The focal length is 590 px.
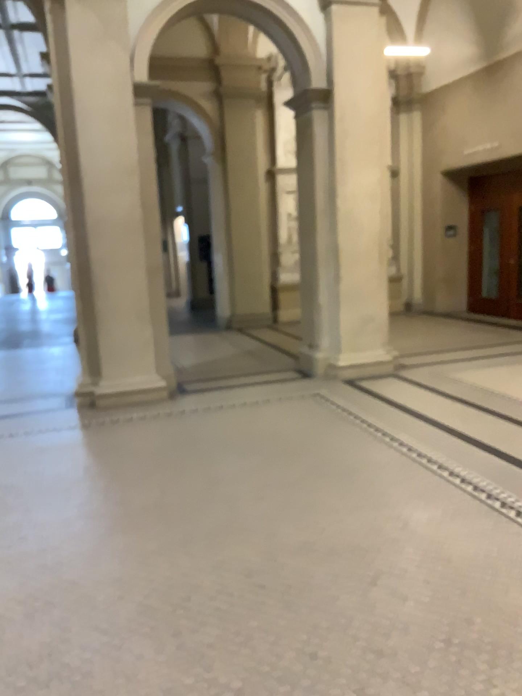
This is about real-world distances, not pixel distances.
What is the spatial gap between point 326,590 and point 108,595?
99 centimetres

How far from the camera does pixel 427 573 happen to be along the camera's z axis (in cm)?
275

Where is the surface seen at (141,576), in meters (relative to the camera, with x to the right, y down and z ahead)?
(-0.57, 1.13, 2.83)

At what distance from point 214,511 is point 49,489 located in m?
1.20

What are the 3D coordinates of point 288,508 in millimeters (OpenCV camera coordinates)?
(168, 996, 3494)

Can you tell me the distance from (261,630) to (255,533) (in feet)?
2.70

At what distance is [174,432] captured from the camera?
4949 millimetres

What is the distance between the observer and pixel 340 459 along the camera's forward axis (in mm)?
4215

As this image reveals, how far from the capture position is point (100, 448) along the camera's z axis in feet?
15.2

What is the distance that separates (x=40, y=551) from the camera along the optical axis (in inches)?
122

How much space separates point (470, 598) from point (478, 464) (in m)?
1.55

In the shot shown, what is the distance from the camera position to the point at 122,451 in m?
4.56

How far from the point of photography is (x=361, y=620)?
2.44 metres

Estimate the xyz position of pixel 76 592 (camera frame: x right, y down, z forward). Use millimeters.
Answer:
(-847, 1163, 2719)

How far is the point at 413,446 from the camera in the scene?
14.4 feet

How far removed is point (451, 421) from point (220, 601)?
288 cm

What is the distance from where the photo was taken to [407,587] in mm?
2652
